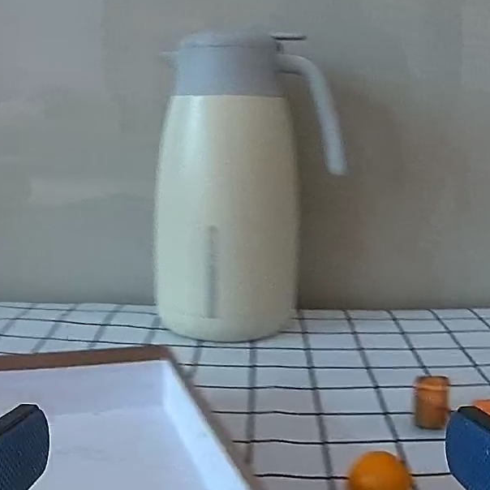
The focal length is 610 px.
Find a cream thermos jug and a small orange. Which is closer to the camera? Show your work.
Cream thermos jug: pixel (225, 178), depth ≈ 50.8 cm
Small orange: pixel (378, 475), depth ≈ 29.3 cm
Compare the depths: 29.3 < 50.8
Closer: small orange
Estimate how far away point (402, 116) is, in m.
0.610
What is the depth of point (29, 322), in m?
0.569
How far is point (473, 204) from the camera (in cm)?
62.8
